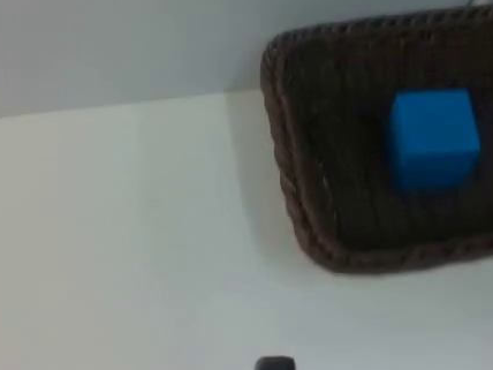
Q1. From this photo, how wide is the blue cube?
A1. The blue cube is roughly 61 millimetres across.

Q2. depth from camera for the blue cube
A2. The image puts the blue cube at a depth of 461 millimetres.

